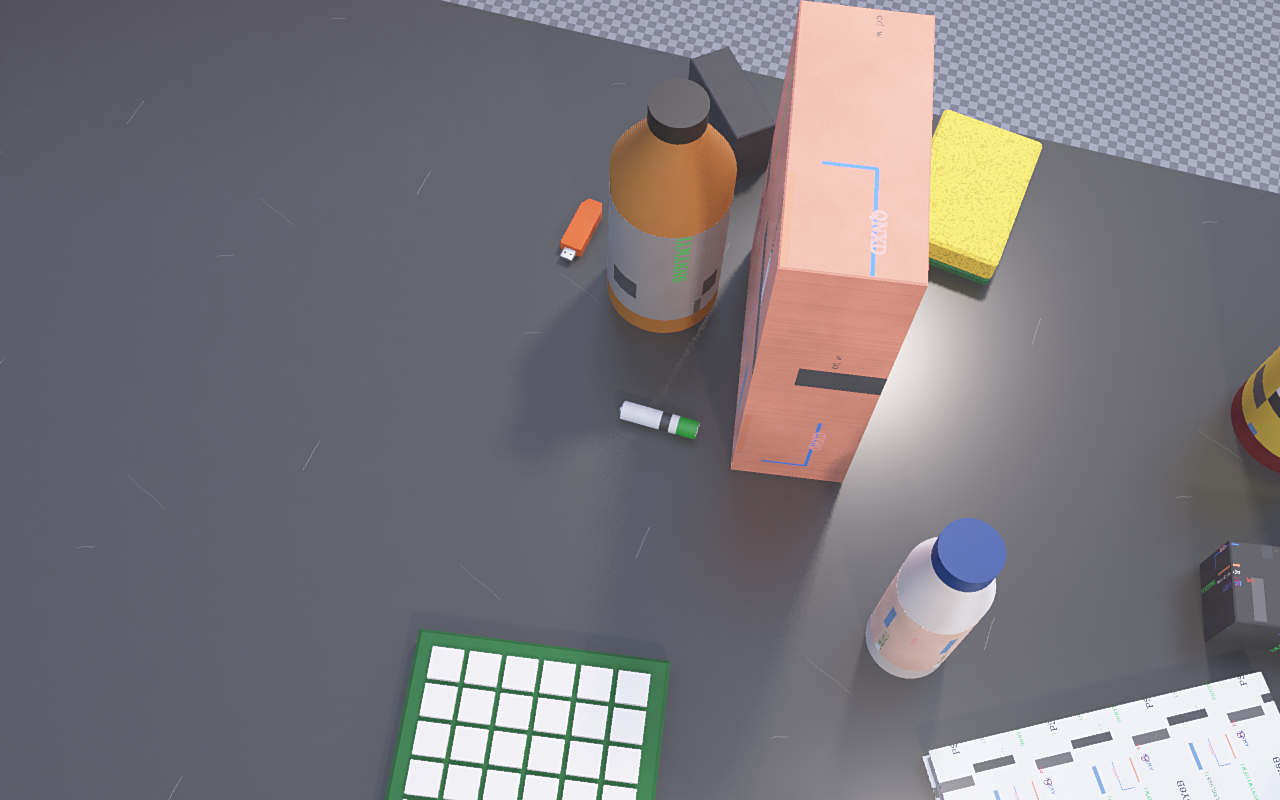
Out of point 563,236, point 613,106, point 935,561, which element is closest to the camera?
point 935,561

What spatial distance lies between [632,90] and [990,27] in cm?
116.4

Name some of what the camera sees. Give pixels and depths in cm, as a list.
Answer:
- bottle (936, 598): 60.6 cm
- battery (659, 420): 75.0 cm

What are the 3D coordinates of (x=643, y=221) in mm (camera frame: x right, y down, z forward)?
(2, -91, 688)

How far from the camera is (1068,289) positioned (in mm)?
808

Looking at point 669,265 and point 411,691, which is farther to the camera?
point 669,265

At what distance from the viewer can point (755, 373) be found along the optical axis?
0.644 meters

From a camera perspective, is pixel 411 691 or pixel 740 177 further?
pixel 740 177

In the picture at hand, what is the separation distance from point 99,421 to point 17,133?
213 millimetres

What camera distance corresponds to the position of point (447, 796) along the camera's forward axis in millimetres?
651

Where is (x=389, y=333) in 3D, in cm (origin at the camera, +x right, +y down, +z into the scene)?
(-14.5, -3.8, 78.0)

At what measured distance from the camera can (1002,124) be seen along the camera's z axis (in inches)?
70.74

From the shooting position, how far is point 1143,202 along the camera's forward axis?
0.837 metres

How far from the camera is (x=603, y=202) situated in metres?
0.825

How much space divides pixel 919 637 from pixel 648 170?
26.2 cm

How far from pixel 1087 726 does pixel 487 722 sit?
0.985 ft

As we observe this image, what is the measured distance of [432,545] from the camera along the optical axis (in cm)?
72.4

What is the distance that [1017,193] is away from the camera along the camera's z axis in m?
0.808
